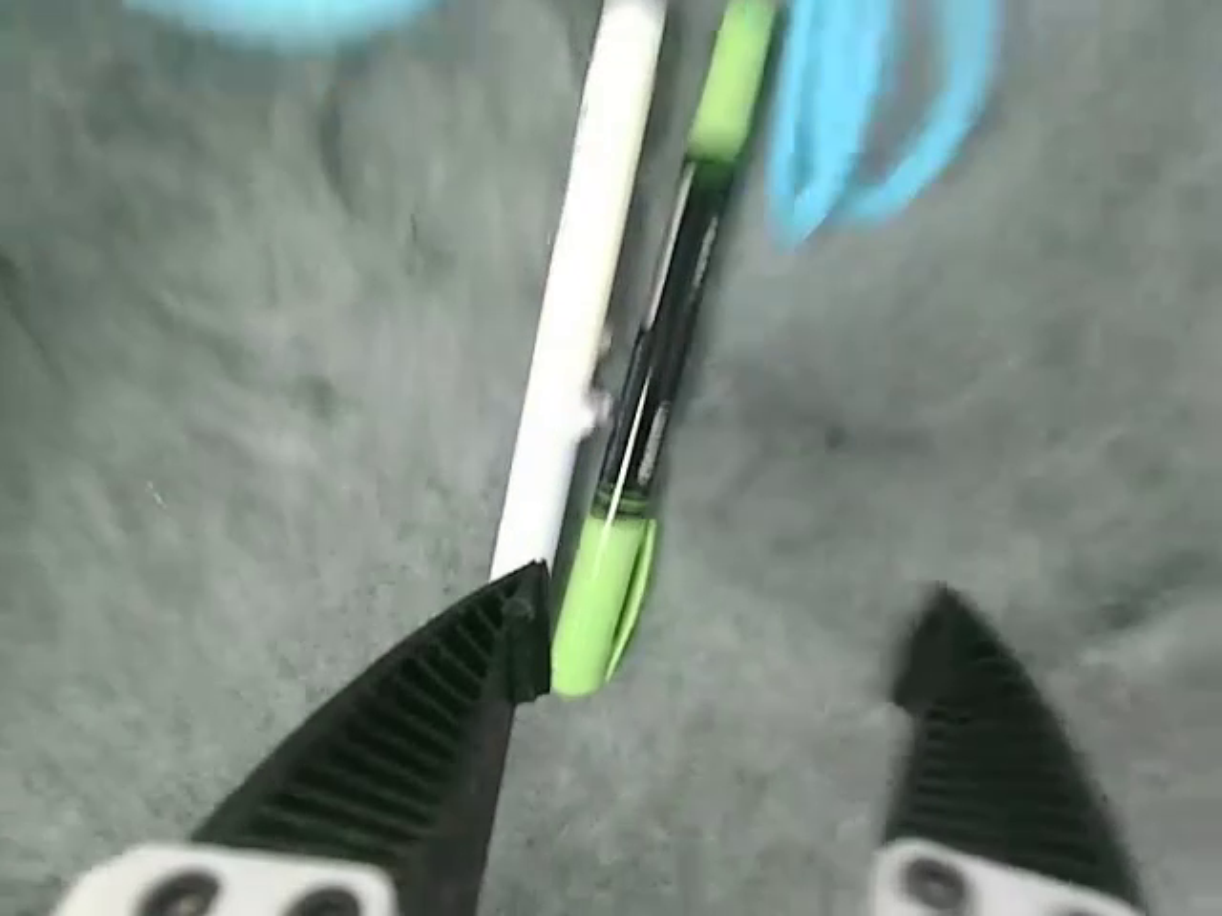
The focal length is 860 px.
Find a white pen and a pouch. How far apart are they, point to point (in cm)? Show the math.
White pen: at (579, 323), depth ≈ 16.8 cm
Pouch: at (869, 96), depth ≈ 16.8 cm
Gap across the image ≈ 7.2 cm
Depth gap = 16.8 - 16.8 = 0.0 cm
Distance = sqrt(gap across the image^2 + depth gap^2) = sqrt(7.2^2 + 0.0^2) = 7.2 cm
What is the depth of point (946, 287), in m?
0.178
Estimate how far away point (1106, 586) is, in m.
0.192
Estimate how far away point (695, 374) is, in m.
0.179
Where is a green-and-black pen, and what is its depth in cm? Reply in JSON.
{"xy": [653, 430], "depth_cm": 17.7}
